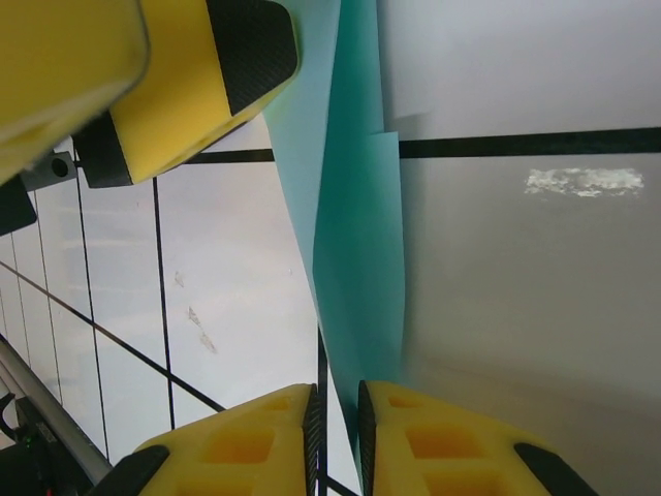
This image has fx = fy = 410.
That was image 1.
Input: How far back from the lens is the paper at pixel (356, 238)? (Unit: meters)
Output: 0.103 m
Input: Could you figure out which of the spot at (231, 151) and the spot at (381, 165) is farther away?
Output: the spot at (231, 151)
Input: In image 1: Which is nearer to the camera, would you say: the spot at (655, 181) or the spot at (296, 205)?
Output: the spot at (655, 181)
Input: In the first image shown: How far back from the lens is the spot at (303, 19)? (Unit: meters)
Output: 0.098 m
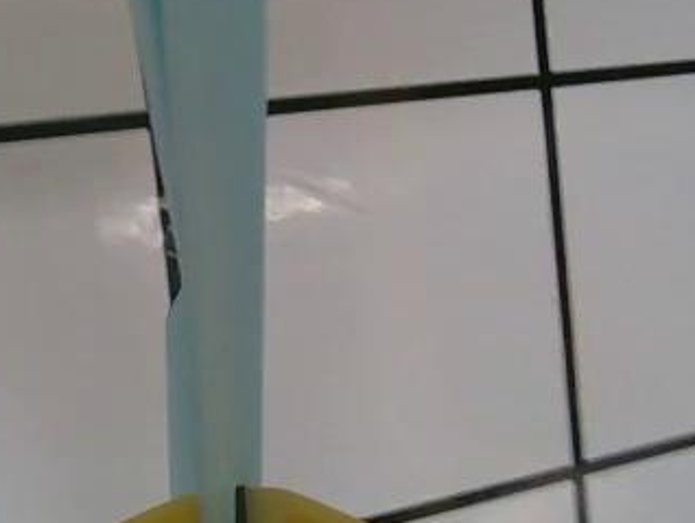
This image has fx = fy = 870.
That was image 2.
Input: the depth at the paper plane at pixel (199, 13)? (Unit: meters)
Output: 0.187 m
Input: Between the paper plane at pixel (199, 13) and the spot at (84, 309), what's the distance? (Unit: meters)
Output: 0.070 m
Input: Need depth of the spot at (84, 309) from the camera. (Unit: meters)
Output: 0.178 m
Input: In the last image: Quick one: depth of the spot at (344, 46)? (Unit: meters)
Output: 0.200 m
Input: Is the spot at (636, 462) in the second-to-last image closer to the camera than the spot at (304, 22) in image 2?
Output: yes
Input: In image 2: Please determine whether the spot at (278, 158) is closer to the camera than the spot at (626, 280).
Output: yes
